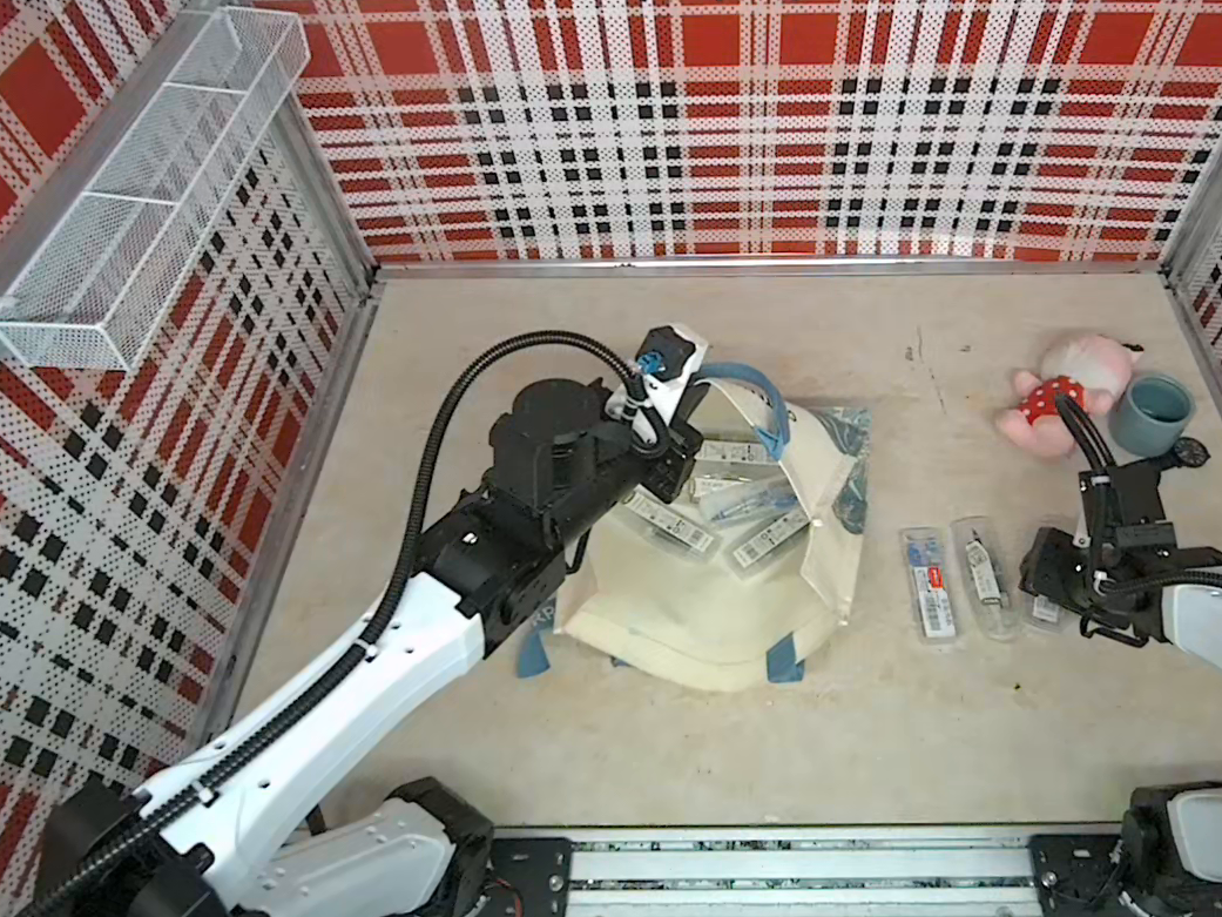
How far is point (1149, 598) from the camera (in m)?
0.650
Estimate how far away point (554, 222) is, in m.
1.237
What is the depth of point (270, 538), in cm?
102.6
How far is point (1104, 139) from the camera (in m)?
1.123
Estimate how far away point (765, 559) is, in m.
0.917
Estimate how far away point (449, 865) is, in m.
0.636
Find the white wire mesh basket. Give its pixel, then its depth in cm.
(229, 93), 79.2 cm
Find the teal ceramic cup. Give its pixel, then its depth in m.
(1158, 409), 1.033 m
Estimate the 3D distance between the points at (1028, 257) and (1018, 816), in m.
0.762
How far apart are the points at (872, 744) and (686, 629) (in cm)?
20.9
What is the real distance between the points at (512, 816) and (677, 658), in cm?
20.4
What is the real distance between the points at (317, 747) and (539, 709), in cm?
43.6
